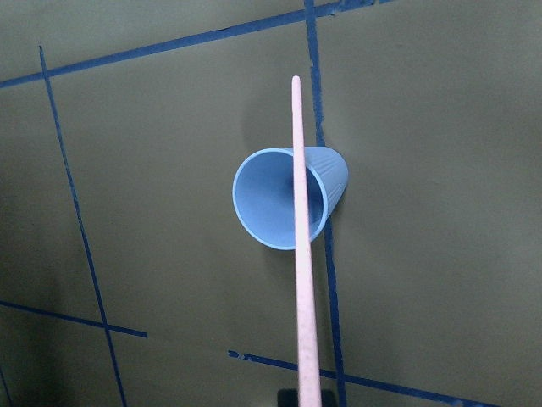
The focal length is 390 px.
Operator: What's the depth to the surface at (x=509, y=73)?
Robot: Roughly 30.8 centimeters from the viewpoint.
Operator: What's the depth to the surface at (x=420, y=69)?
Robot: Roughly 33.6 centimeters from the viewpoint.
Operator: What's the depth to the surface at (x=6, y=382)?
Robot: Roughly 86.8 centimeters from the viewpoint.
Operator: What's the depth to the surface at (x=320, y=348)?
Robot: Roughly 45.8 centimeters from the viewpoint.
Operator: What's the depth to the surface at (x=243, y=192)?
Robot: Roughly 33.5 centimeters from the viewpoint.
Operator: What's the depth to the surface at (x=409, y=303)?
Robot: Roughly 39.4 centimeters from the viewpoint.
